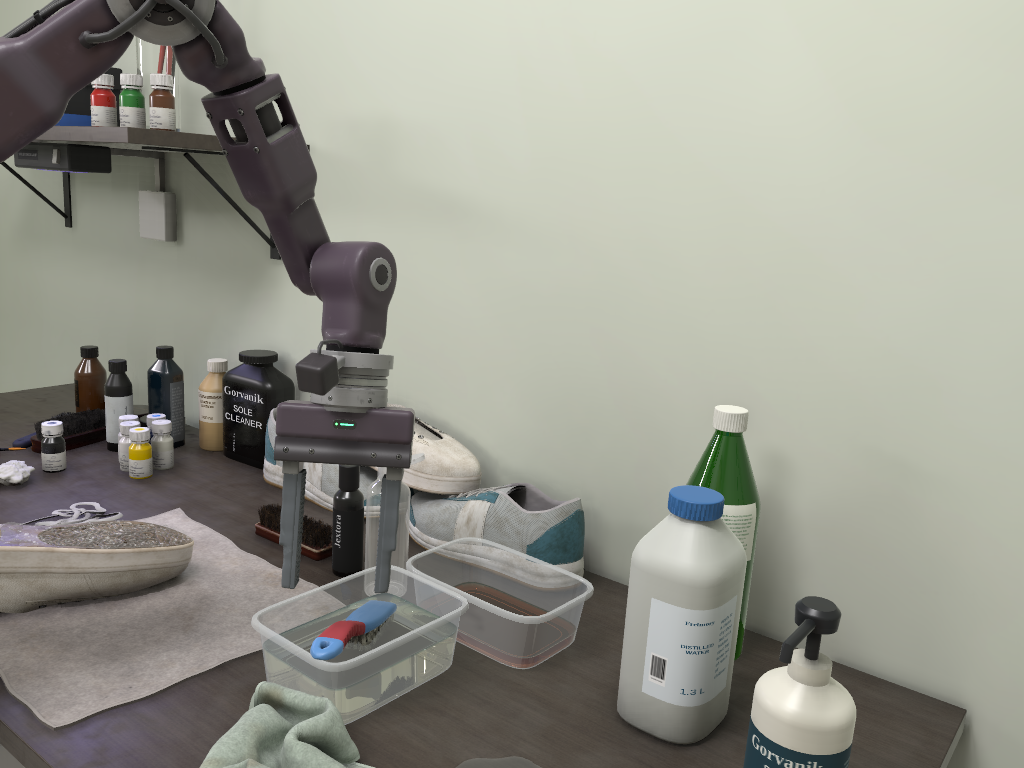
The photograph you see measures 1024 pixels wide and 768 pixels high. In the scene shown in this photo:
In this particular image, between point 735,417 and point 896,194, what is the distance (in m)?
0.259

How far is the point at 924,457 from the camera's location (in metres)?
0.840

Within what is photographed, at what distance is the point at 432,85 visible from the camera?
1.153 meters

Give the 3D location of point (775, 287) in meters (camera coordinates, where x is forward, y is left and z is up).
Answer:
(0.907, -0.275, 0.101)

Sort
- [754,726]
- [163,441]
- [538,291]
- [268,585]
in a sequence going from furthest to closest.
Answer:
[163,441] > [538,291] > [268,585] > [754,726]

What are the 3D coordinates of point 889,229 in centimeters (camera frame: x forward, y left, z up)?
(83.1, -36.1, 14.8)

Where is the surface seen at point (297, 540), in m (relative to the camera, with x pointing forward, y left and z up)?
(0.724, 0.179, -0.130)

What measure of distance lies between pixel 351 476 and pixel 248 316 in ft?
1.872

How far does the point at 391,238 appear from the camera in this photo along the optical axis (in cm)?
123.8

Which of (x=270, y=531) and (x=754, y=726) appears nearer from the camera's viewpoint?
(x=754, y=726)

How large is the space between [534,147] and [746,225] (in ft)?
0.964

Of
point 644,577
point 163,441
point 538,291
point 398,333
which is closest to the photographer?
point 644,577

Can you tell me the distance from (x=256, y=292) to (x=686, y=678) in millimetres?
996

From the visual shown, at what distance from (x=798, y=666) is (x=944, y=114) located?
0.513m

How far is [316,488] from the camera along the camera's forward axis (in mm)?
1253

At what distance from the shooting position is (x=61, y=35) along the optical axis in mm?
592

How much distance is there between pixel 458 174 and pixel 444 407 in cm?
31.9

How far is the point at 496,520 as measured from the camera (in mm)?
1056

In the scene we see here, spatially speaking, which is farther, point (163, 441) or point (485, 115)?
point (163, 441)

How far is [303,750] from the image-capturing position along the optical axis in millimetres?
653

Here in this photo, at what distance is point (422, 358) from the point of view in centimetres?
123.3

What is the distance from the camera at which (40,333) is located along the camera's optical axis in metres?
1.949

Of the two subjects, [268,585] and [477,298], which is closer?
[268,585]
